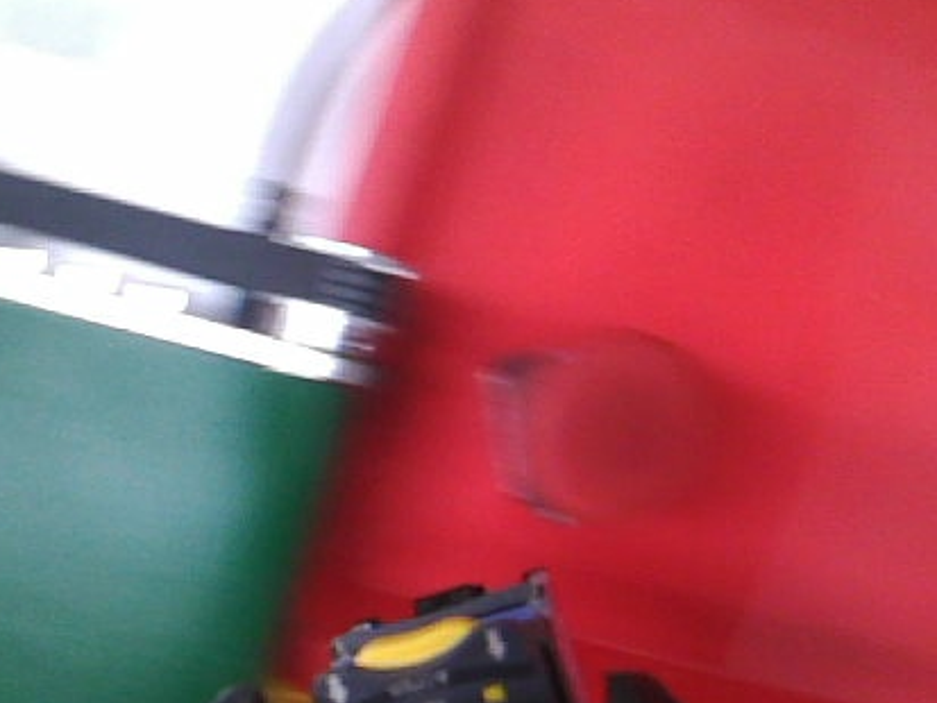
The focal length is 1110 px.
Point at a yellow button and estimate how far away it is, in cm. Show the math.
Position in the image: (407, 649)
Endpoints: (357, 662), (475, 629)
Size in the image = √((475 − 357)² + (662 − 629)²) = 123 px
Real size ≈ 1.3 cm
Depth = focal length × real size / size in the image = 1110 × 1.3 / 123 = 11.7 cm
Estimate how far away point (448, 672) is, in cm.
11.6
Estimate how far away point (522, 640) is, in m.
0.12
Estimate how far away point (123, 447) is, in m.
0.21
